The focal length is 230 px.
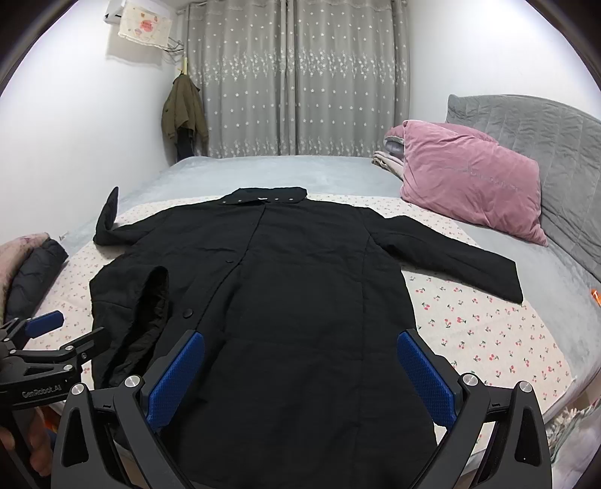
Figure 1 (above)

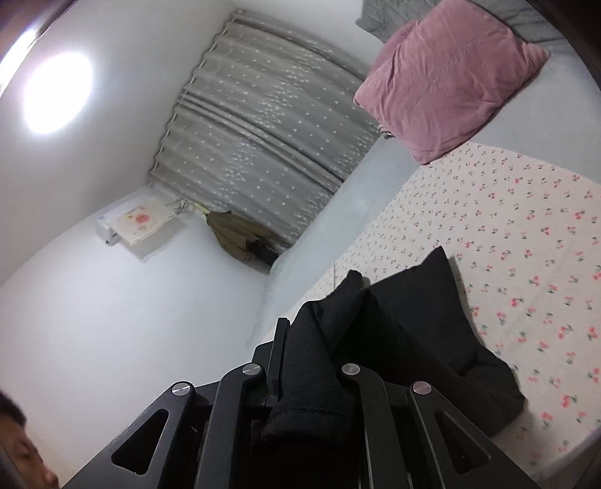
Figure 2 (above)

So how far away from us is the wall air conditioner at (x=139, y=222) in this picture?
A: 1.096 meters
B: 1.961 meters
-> B
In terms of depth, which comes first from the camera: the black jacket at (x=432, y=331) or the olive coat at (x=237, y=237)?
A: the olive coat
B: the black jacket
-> B
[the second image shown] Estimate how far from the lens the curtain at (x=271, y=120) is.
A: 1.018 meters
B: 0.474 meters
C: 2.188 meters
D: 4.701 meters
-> C
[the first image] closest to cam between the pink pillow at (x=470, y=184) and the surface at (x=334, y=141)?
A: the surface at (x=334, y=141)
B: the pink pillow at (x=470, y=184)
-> B
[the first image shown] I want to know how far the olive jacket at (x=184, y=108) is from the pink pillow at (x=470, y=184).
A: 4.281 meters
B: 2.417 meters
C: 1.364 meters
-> B
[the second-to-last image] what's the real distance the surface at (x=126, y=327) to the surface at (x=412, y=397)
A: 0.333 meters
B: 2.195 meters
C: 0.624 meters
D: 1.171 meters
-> A
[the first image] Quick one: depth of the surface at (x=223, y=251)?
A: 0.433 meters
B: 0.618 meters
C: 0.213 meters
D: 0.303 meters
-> A
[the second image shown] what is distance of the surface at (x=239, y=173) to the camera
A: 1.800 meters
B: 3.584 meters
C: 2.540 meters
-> C
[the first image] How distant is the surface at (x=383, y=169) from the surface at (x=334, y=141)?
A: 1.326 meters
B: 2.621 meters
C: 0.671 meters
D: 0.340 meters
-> A
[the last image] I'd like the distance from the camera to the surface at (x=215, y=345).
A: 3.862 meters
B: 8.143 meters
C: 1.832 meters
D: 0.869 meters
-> C
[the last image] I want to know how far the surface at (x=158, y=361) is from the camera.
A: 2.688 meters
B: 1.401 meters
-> B
